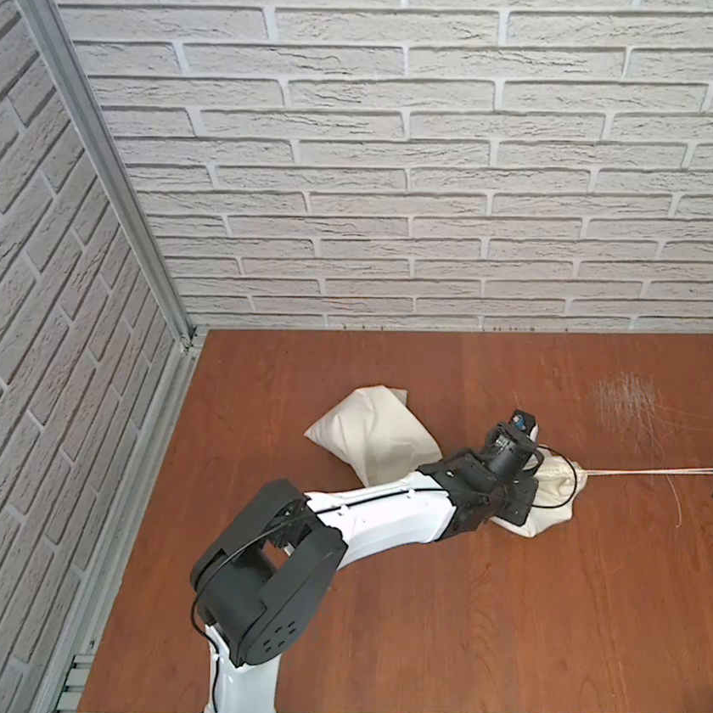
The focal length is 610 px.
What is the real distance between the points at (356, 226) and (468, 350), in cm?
31.8
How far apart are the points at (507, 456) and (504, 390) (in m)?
0.432
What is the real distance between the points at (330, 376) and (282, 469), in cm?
22.0
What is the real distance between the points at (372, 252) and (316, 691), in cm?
72.0
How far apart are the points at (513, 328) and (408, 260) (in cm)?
27.0
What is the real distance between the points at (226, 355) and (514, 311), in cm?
57.5
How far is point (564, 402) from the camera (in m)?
1.130
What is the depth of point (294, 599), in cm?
48.0
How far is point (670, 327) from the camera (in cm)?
126.2
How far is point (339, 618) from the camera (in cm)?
87.7
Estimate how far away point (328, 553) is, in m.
0.487
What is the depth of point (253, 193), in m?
1.031
